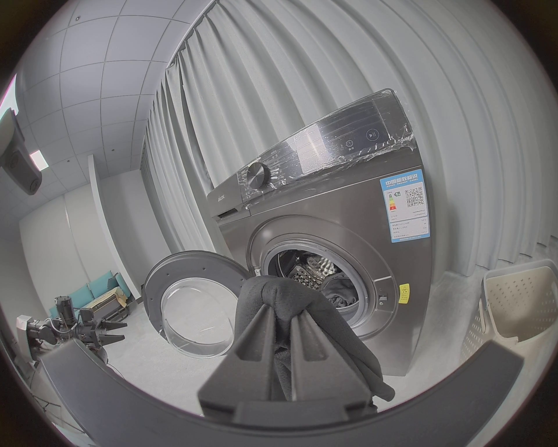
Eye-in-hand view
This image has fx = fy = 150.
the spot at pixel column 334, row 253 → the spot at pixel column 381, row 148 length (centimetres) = 21.5
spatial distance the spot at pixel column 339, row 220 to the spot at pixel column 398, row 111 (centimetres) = 20.4
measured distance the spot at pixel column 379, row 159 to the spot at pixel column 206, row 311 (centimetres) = 61.1
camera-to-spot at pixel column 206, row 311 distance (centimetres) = 43.4
